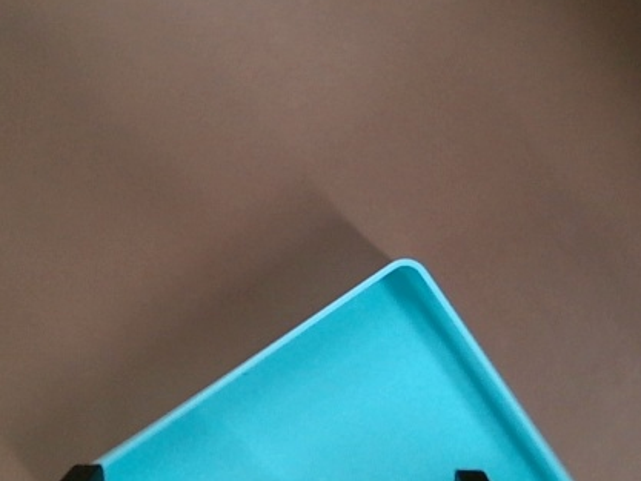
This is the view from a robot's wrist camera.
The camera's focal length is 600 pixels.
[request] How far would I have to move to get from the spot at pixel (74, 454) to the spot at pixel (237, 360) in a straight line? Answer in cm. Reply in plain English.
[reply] Straight-line distance, the spot at pixel (74, 454) to the spot at pixel (237, 360): 15.3 cm.
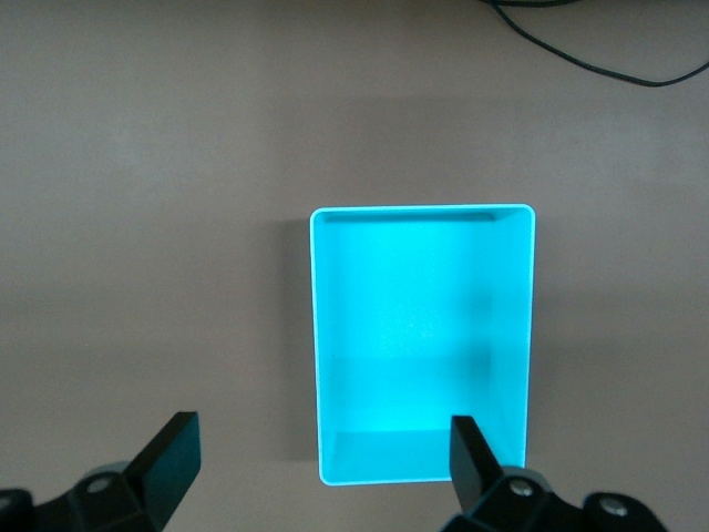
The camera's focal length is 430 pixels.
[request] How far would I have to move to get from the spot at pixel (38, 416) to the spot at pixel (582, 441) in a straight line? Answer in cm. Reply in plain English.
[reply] Straight-line distance, the spot at pixel (38, 416) to the spot at pixel (582, 441): 75.0 cm.
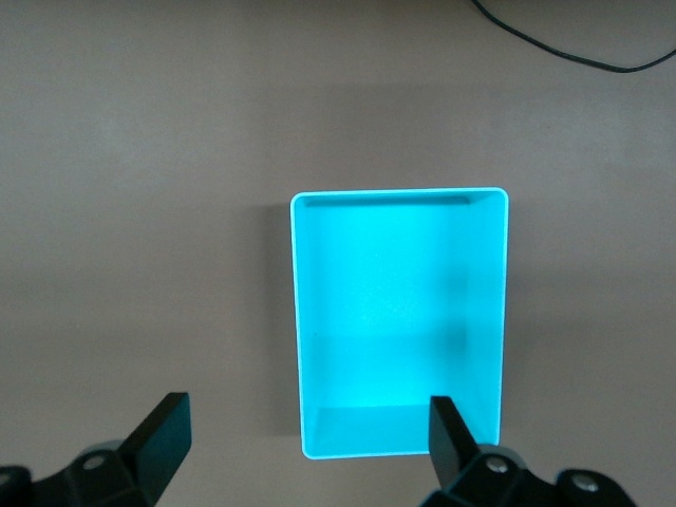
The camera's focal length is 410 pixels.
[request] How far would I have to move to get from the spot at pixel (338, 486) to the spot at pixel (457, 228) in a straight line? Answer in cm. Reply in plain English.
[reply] Straight-line distance, the spot at pixel (338, 486) to the spot at pixel (457, 228): 41.3 cm.
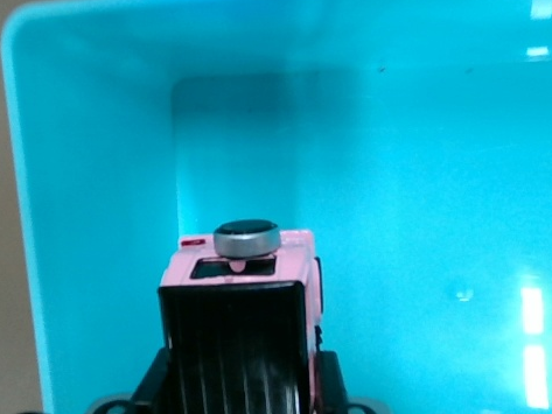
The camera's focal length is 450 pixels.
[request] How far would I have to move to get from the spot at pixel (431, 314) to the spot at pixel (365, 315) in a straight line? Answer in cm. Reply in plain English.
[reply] Straight-line distance, the spot at pixel (431, 314) to the spot at pixel (365, 315): 3.4 cm.
